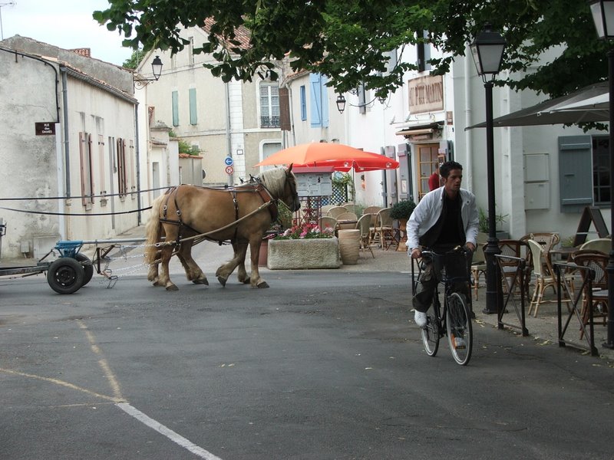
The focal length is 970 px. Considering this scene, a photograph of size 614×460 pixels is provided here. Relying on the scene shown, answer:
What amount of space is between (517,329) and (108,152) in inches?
839

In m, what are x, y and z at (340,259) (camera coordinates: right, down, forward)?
(0.66, 0.58, 19.05)

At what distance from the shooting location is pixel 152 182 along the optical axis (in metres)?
41.0

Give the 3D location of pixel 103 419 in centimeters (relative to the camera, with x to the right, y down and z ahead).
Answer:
(-135, 126, 645)

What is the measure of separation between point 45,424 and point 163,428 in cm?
82

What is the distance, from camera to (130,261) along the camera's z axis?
844 inches

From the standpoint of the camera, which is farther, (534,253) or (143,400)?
(534,253)

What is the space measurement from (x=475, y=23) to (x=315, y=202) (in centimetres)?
905

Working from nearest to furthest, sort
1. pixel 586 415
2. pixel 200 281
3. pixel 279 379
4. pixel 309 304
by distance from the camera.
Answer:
1. pixel 586 415
2. pixel 279 379
3. pixel 309 304
4. pixel 200 281

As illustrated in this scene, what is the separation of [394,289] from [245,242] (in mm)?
2490

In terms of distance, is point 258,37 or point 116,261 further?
point 116,261

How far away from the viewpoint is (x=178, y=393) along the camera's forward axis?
726 centimetres

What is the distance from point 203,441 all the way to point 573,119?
7.76 metres

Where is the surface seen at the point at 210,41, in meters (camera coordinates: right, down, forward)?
(-1.07, -2.09, 10.72)

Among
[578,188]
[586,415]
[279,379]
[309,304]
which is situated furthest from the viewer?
[578,188]

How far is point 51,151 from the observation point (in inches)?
894

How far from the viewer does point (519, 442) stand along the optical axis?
5727 millimetres

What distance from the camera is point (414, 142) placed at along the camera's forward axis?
2462 cm

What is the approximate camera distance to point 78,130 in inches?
984

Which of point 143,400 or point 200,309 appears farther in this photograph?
point 200,309

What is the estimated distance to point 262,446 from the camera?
567cm

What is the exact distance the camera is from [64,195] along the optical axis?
22.7m

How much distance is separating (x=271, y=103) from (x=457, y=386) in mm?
50850
